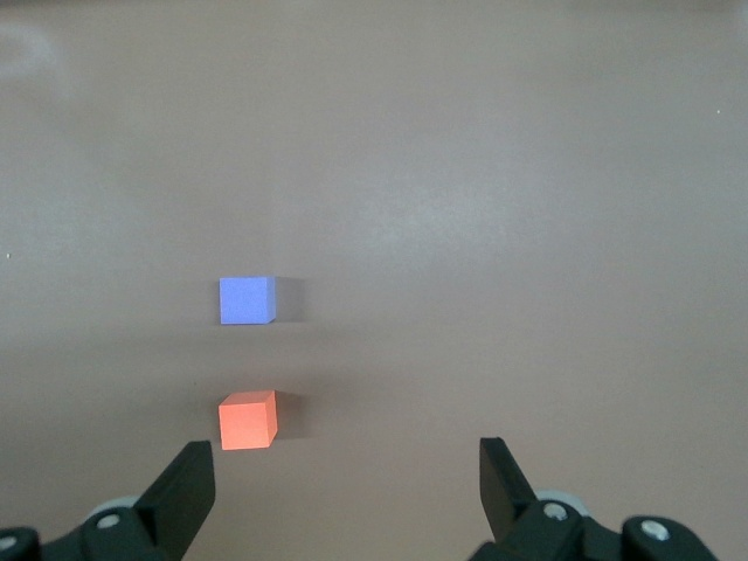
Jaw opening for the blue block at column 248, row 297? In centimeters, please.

Approx. 6.9 centimeters.

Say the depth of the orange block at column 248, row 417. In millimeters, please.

Approx. 591 millimeters.

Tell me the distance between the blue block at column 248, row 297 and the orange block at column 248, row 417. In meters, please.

Approx. 0.159 meters.

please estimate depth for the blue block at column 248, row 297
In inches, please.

Approx. 22.8 inches.

